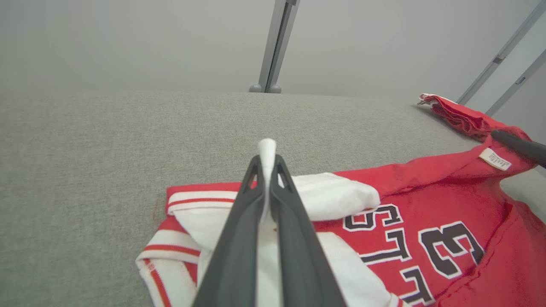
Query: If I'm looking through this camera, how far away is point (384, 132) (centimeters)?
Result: 33.7
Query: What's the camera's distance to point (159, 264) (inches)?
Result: 5.3
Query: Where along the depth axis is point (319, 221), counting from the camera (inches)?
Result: 7.1
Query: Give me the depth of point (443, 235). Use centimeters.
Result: 20.3
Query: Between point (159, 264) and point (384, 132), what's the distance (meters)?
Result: 0.342
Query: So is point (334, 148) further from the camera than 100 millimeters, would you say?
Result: yes
